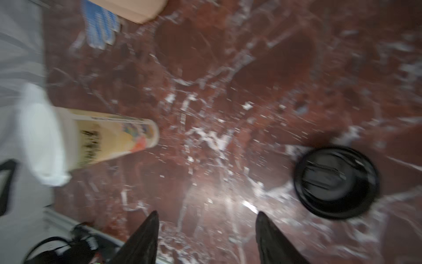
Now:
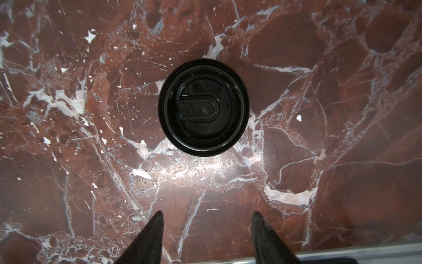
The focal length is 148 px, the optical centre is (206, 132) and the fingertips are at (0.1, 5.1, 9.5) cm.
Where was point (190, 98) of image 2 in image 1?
[317, 166]
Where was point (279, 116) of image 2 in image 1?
[409, 208]
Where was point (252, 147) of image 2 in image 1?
[369, 226]
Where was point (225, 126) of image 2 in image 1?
[341, 198]
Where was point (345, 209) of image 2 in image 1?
out of view
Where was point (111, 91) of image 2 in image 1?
[249, 142]
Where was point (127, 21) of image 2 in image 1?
[278, 102]
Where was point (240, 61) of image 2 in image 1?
[373, 151]
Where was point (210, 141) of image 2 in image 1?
[324, 204]
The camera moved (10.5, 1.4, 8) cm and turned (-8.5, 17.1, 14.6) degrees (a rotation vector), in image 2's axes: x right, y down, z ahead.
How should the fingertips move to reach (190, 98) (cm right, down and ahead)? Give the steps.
In image 1: (317, 166)
Lens distortion: small
Corrected for the turn = (317, 166) rotated by (8.5, -17.1, -14.6) degrees = (260, 121)
Shift in x = 260 - 190 = 70 px
Pixels from centre = 260 - 206 = 54 px
Depth = (focal length × move right - pixels from centre × move ahead) / shift = (148 × 10.5 - 54 × 8) / 70 = (1554 - 432) / 70 = 1122 / 70 = 16.0 cm
Right of the camera ≈ -1.7 cm
Down from the camera ≈ -3.5 cm
Offset = (right, down, depth) - fingertips = (-1.7, -3.5, 16.0) - (0.1, 5.1, 9.5) = (-1.8, -8.6, 6.5) cm
Between the fingers? no
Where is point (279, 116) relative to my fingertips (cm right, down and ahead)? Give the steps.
In image 1: (409, 208)
Lens distortion: small
Corrected for the turn = (409, 208) rotated by (8.5, -17.1, -14.6) degrees = (319, 134)
Shift in x = 319 - 279 = 40 px
Pixels from centre = 319 - 206 = 113 px
Depth = (focal length × move right - pixels from centre × move ahead) / shift = (148 × 10.5 - 113 × 8) / 40 = (1554 - 904) / 40 = 650 / 40 = 16.2 cm
Right of the camera = (x - centre x) × depth / focal length = (279 - 206) × 16.2 / 148 = 8.0 cm
Down from the camera = (y - centre y) × depth / focal length = (116 - 132) × 16.2 / 148 = -1.8 cm
Offset = (right, down, depth) - fingertips = (8.0, -1.8, 16.2) - (0.1, 5.1, 9.5) = (7.9, -6.9, 6.7) cm
Between the fingers? no
